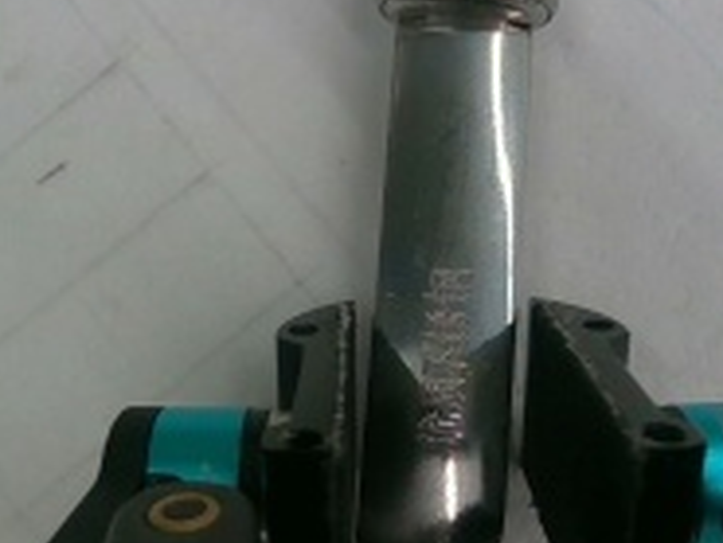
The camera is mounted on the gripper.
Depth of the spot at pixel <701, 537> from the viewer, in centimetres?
The spot at pixel <701, 537> sits about 6.9 centimetres away.
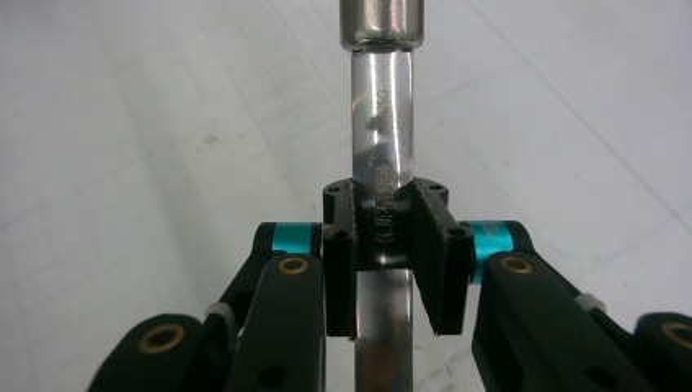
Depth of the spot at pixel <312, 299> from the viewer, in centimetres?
The spot at pixel <312, 299> sits about 6.0 centimetres away.
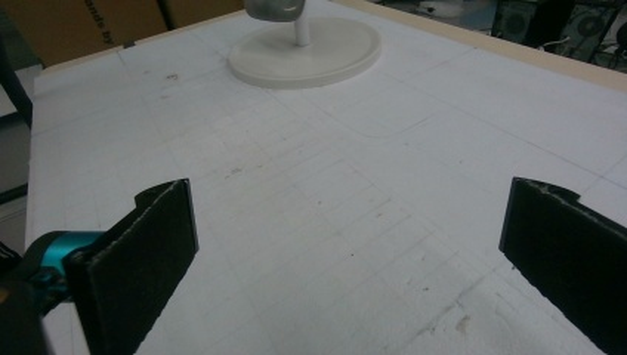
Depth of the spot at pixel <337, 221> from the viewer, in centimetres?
The spot at pixel <337, 221> sits about 22.6 centimetres away.
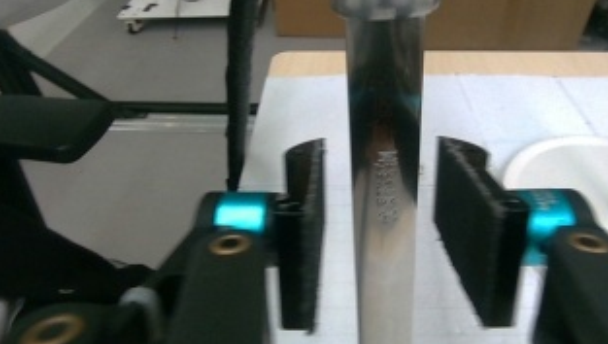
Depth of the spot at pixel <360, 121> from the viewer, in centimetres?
The spot at pixel <360, 121> sits about 9.2 centimetres away.
